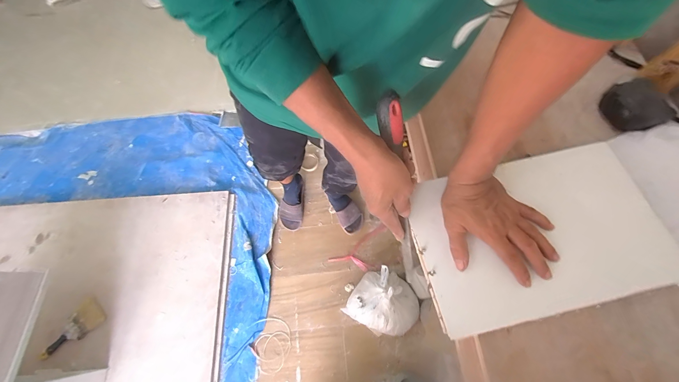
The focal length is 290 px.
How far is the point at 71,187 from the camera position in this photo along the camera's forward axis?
1312mm

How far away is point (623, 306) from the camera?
37.6cm

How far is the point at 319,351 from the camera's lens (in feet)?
3.460

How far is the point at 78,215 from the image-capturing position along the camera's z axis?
1.228 metres

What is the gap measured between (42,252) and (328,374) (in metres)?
1.245

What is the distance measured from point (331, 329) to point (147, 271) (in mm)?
764

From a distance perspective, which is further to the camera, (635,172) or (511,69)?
(635,172)

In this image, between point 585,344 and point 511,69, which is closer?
point 511,69

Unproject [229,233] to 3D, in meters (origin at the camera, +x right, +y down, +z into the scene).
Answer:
(-0.464, 0.180, 1.205)

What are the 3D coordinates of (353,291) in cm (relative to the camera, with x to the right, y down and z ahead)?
(5.4, 39.1, 111.0)

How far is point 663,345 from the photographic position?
1.166ft

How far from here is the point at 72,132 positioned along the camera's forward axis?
142.7 cm

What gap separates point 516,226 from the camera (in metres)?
0.377

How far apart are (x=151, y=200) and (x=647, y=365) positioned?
59.74 inches

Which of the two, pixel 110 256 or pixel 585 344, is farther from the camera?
pixel 110 256

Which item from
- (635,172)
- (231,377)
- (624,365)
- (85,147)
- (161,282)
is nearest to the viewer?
(624,365)

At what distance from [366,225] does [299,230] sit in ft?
0.946

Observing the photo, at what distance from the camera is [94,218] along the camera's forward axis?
3.988 ft

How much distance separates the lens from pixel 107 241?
1196 millimetres

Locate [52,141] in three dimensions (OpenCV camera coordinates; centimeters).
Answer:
(-140.5, -24.3, 140.0)

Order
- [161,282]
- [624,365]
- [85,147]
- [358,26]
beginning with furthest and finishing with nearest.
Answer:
[85,147] > [161,282] > [624,365] > [358,26]

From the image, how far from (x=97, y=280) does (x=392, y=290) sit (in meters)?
1.142

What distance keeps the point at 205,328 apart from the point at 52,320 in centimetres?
55.6
